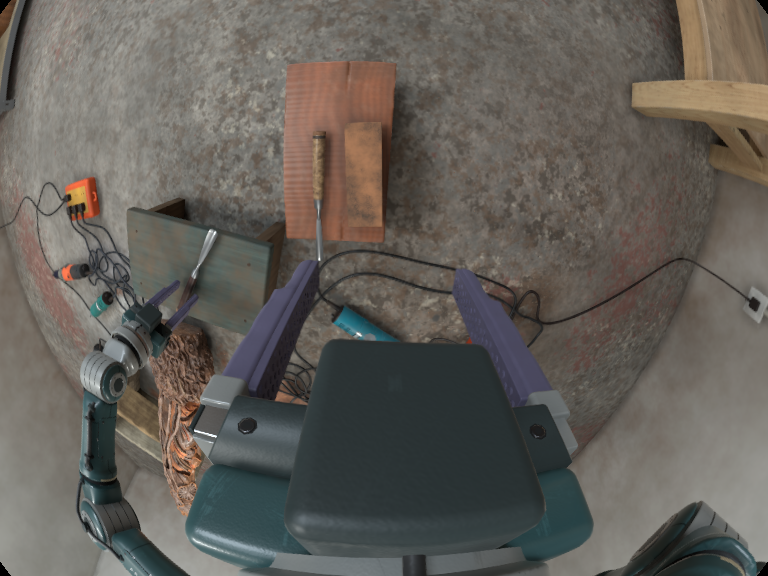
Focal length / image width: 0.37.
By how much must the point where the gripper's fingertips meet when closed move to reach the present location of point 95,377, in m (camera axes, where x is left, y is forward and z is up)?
(0.354, 0.037, -0.116)

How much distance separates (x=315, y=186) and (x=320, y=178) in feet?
0.05

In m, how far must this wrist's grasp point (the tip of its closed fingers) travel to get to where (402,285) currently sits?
0.47

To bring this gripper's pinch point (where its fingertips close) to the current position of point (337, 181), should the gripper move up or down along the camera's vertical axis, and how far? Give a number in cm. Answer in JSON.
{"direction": "up", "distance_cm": 15.1}

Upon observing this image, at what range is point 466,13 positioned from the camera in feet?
1.16

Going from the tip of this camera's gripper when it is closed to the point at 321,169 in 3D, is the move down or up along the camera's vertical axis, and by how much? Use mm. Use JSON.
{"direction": "up", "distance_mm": 162}

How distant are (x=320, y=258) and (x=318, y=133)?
0.20 meters

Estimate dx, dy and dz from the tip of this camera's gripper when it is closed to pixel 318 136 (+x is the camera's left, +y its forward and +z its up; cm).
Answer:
(9.2, 17.9, 20.3)

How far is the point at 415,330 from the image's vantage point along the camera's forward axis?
695 mm

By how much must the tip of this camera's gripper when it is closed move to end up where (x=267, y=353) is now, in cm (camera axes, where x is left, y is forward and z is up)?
(4.2, -7.9, -2.9)

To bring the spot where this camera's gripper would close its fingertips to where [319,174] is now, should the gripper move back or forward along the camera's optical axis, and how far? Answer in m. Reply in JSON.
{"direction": "forward", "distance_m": 0.208}

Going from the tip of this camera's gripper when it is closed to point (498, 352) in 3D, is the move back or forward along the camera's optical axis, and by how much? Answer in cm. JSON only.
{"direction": "back", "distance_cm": 6.9}

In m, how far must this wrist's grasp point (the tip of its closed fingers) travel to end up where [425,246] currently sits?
0.44

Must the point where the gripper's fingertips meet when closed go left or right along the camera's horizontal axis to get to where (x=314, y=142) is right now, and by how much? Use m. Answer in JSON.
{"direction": "left", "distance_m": 0.099}

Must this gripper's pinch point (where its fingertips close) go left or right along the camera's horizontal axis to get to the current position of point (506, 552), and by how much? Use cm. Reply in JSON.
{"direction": "right", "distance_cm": 1.8}

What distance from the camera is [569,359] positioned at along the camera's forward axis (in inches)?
30.02

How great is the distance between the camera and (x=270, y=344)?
9.4cm

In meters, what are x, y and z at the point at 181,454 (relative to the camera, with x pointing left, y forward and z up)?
(0.613, 0.601, -0.504)

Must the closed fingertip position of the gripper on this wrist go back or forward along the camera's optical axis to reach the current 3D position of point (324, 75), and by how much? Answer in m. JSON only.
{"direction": "forward", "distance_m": 0.152}
